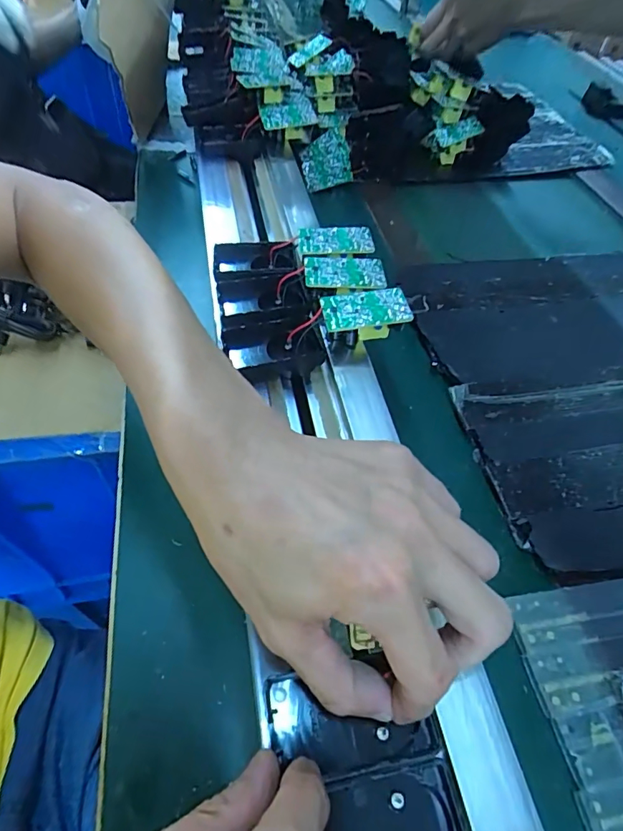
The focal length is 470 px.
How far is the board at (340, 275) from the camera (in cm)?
37.1
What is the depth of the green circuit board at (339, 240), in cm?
39.7
